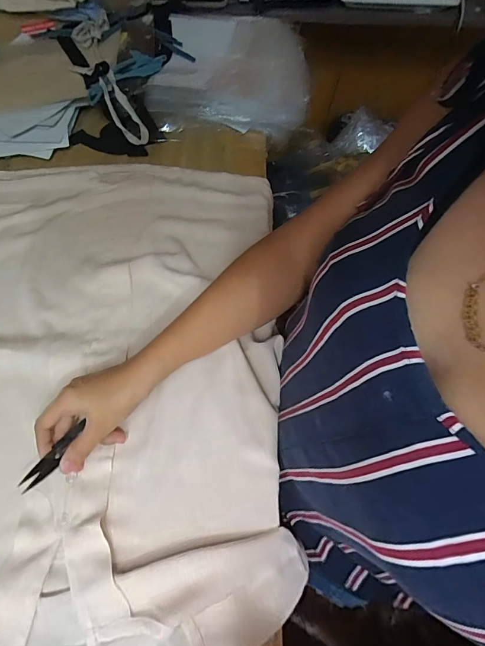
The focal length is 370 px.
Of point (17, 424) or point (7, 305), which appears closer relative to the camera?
point (17, 424)

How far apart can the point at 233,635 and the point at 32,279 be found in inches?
15.97

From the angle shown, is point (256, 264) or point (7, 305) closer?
point (256, 264)

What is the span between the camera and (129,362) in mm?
351

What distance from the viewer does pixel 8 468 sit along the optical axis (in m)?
0.361

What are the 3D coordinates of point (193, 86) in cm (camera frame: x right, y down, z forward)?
(-8.4, -40.1, 55.6)

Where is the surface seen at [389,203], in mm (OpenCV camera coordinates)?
(90, -78, 236)

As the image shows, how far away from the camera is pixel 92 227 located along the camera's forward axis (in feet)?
1.580

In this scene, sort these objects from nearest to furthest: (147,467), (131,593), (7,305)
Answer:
1. (131,593)
2. (147,467)
3. (7,305)

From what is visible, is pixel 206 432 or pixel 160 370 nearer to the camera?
pixel 160 370

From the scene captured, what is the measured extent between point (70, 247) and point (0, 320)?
125 mm

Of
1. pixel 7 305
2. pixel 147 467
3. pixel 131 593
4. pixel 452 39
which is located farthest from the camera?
pixel 452 39

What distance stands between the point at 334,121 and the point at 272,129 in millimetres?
609

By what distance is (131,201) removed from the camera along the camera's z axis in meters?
0.507

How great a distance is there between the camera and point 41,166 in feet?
1.709

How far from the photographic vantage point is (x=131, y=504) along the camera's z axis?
0.357 m

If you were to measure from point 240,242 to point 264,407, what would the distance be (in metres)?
0.219

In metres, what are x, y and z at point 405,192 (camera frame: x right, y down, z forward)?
(0.096, -0.082, 0.227)

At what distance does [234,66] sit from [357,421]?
617 mm

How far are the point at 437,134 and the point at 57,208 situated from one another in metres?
0.475

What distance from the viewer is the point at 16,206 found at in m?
0.483

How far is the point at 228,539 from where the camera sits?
359 mm

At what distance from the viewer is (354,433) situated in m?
0.236
